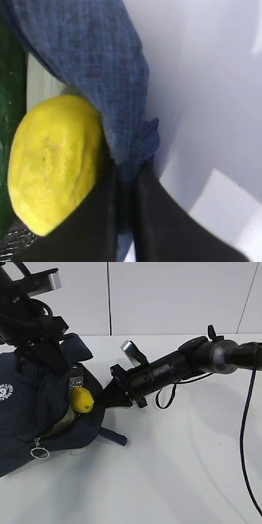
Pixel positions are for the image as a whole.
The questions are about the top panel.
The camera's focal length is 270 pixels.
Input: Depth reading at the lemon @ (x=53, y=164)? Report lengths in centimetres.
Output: 12.1
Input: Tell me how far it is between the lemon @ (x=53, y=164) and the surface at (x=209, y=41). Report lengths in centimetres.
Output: 9.0
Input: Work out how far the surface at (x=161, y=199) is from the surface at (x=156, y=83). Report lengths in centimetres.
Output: 8.2
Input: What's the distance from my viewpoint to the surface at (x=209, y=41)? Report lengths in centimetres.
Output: 12.2
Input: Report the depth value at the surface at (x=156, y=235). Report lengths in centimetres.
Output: 6.7
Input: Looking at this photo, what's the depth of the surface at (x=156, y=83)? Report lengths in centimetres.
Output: 15.2
